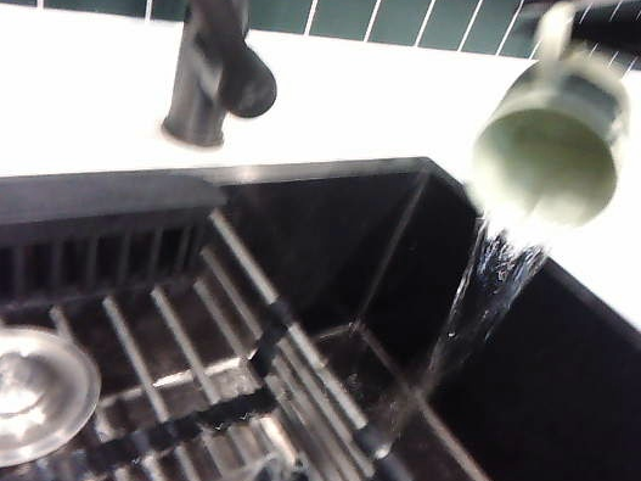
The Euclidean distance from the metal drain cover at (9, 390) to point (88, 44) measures 0.259 m.
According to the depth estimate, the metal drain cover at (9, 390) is 0.284 m from the camera.
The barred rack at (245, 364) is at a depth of 0.360 m.
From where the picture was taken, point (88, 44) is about 0.420 m away.
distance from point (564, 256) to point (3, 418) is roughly 0.422 m
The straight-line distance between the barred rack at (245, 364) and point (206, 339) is 0.038 m.
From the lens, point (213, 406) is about 0.332 m away.
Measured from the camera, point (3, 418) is 0.276 m away.
